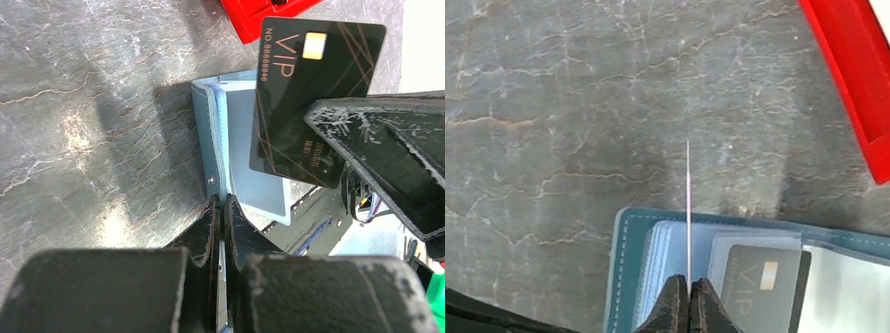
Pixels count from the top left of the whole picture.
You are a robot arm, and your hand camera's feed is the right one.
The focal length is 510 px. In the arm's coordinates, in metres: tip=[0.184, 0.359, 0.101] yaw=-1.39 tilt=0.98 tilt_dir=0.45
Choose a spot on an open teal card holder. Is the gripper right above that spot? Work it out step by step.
Open teal card holder: pixel (872, 314)
Where the gripper would land: (742, 281)
Error right in the picture: about 0.048 m
Error up in the picture: about -0.014 m
Picture right, in the arm's axes = (cos(yaw), sin(yaw)) = (cos(-1.39), sin(-1.39)) = (0.180, -0.984)
Picture up, in the arm's axes = (-sin(yaw), cos(yaw)) = (0.984, 0.180)
Move = error right * picture right + error up * picture up = 0.048 * (0.180, -0.984) + (-0.014) * (0.984, 0.180) = (-0.005, -0.050) m
New position = tip + move = (0.184, 0.359) + (-0.005, -0.050) = (0.179, 0.309) m
Length of the move = sqrt((-0.005)^2 + (-0.050)^2) = 0.050 m
Lined up (within 0.02 m)? 0.050 >= 0.02, so no
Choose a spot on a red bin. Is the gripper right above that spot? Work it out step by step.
Red bin: pixel (843, 76)
Where the gripper would land: (742, 281)
Error right in the picture: about 0.040 m
Error up in the picture: about 0.076 m
Picture right, in the arm's axes = (cos(yaw), sin(yaw)) = (cos(-1.39), sin(-1.39)) = (0.180, -0.984)
Picture up, in the arm's axes = (-sin(yaw), cos(yaw)) = (0.984, 0.180)
Move = error right * picture right + error up * picture up = 0.040 * (0.180, -0.984) + 0.076 * (0.984, 0.180) = (0.082, -0.026) m
New position = tip + move = (0.184, 0.359) + (0.082, -0.026) = (0.266, 0.333) m
Length of the move = sqrt(0.082^2 + (-0.026)^2) = 0.086 m
Lined up (within 0.02 m)? 0.086 >= 0.02, so no
